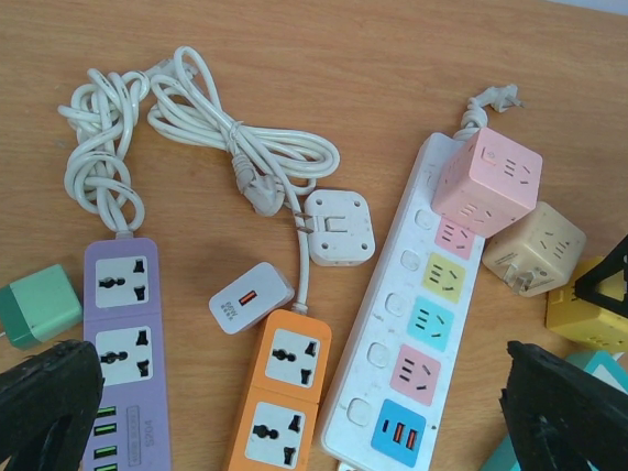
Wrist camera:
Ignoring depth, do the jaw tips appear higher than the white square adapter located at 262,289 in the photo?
no

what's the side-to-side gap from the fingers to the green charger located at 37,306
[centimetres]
17 centimetres left

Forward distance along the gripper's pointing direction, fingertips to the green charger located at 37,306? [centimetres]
15 centimetres

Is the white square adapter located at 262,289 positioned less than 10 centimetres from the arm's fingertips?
no

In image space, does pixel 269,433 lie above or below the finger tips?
below

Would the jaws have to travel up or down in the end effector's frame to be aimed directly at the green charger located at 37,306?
down

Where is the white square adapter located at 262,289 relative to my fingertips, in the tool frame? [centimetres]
3 centimetres left, 10 centimetres down, 16 centimetres forward

